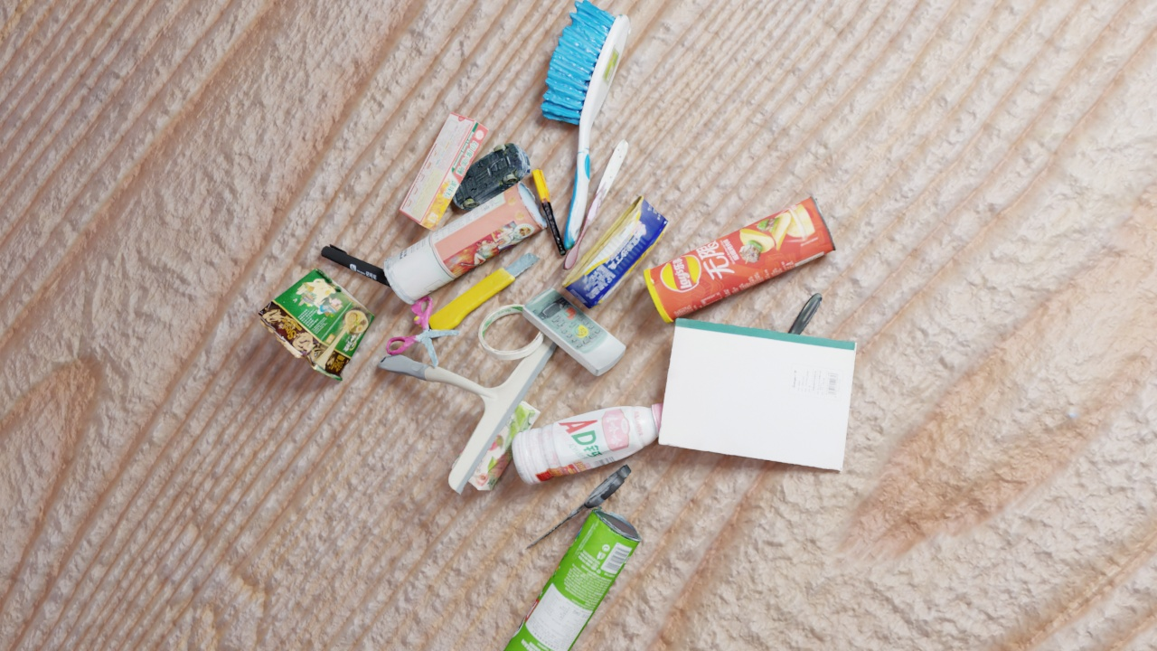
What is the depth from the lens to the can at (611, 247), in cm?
101.7
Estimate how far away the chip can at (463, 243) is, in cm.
109.6
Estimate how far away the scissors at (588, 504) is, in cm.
100.5
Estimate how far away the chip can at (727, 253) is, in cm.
97.3
